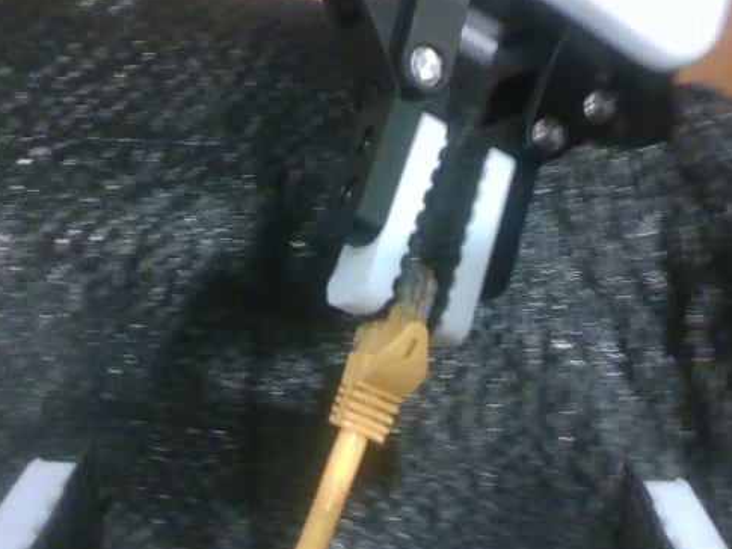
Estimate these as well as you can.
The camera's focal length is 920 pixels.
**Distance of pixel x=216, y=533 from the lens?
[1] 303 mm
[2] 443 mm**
[2] 443 mm

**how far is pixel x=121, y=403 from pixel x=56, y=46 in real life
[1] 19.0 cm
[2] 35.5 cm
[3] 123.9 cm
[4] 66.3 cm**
[1] 19.0 cm

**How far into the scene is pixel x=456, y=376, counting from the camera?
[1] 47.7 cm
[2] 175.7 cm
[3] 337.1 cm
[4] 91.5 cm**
[1] 47.7 cm

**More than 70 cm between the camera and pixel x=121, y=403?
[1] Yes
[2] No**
[2] No

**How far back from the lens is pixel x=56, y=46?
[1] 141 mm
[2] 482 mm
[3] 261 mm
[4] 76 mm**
[2] 482 mm

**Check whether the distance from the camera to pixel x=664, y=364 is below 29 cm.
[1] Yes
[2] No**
[2] No

